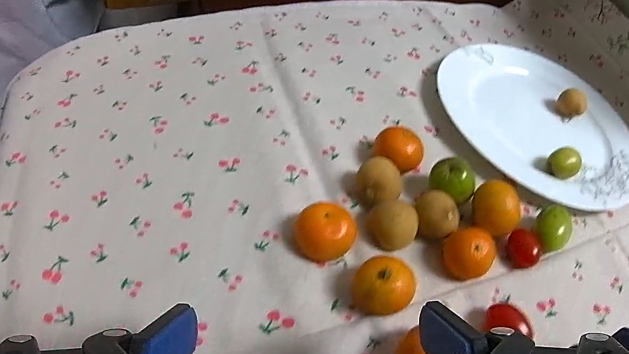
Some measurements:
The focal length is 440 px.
width of the brown rough-skinned fruit seen at 390,221 in scene (m) = 0.03
the white plate or the red tomato seen at 523,248 farther away = white plate
